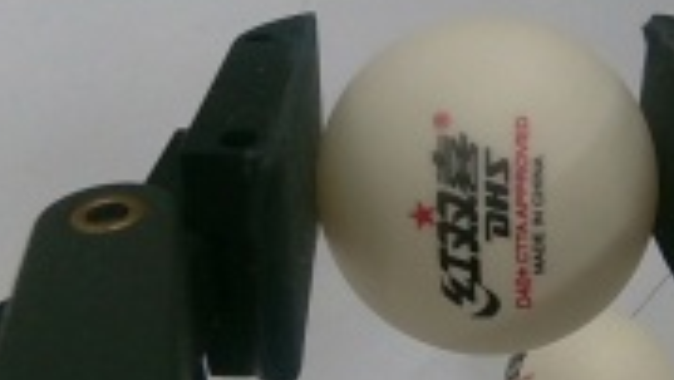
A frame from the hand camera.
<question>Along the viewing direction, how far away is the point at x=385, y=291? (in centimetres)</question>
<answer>10.3 centimetres</answer>
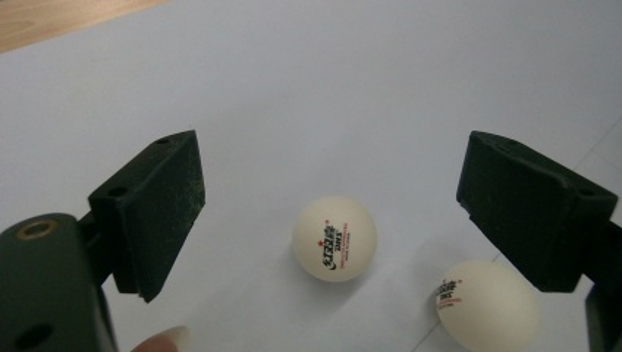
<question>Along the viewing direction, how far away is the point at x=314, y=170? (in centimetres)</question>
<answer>19.2 centimetres</answer>
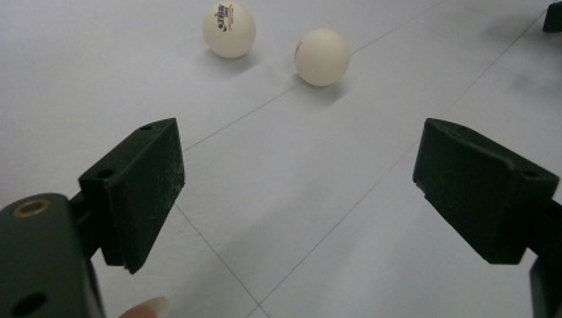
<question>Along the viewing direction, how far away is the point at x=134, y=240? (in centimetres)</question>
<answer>7.1 centimetres</answer>
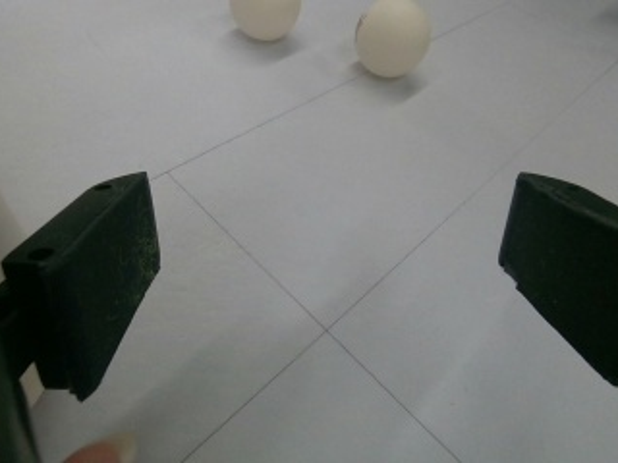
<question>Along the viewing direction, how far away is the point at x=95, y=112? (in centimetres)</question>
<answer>18.8 centimetres</answer>
